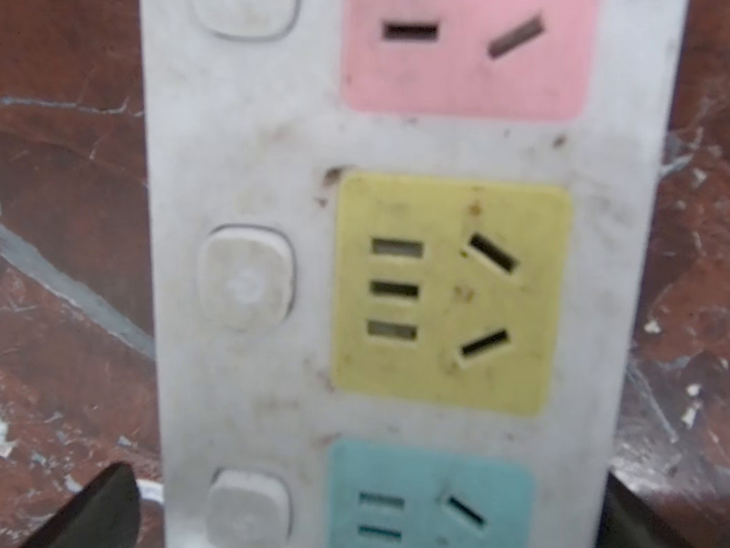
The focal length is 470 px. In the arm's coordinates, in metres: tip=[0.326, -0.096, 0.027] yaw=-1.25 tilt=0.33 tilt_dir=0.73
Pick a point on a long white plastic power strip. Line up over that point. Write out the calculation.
Long white plastic power strip: pixel (239, 154)
Going straight down, the gripper lands at: (355, 490)
Offset right in the picture ≈ -0.016 m
Offset up in the picture ≈ 0.063 m
Picture right, in the arm's axes = (cos(yaw), sin(yaw)) = (cos(-1.25), sin(-1.25)) = (0.315, -0.949)
Picture up, in the arm's axes = (-sin(yaw), cos(yaw)) = (0.949, 0.315)
Move = offset right × picture right + offset up × picture up = -0.016 × (0.315, -0.949) + 0.063 × (0.949, 0.315) = (0.055, 0.035) m
New position = tip + move = (0.326, -0.096) + (0.055, 0.035) = (0.381, -0.061) m
Distance to move = √(0.055² + 0.035²) = 0.065 m
Lined up before moving (within 0.02 m)? 0.065 ≥ 0.02, so no
